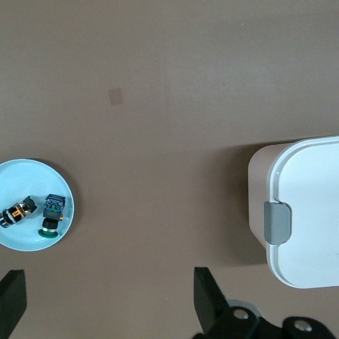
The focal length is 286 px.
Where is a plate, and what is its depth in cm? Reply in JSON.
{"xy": [10, 183], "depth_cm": 54.9}
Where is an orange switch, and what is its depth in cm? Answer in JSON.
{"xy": [15, 215], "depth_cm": 52.5}
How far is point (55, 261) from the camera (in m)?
0.583
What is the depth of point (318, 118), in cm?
54.1
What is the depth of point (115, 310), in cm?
60.6
